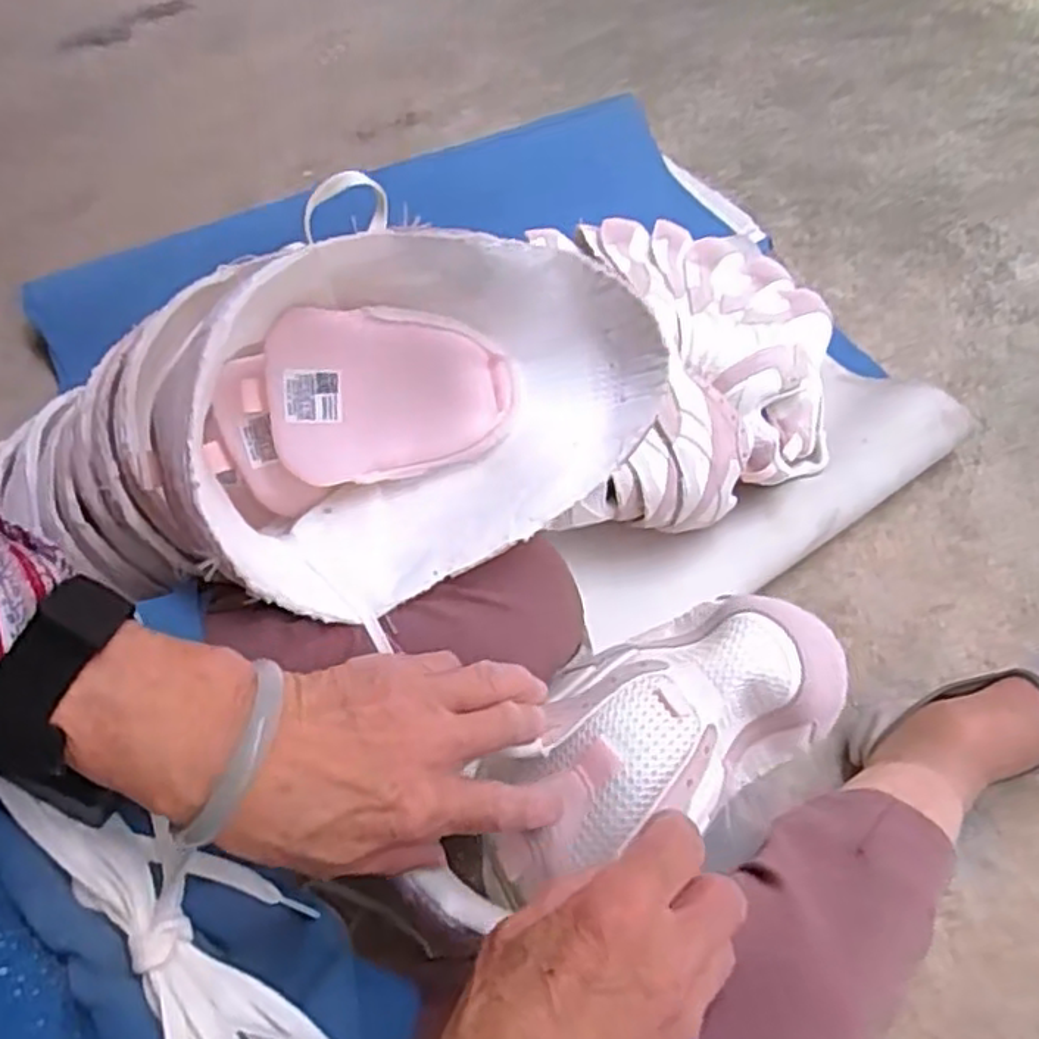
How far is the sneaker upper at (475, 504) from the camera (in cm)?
37.3
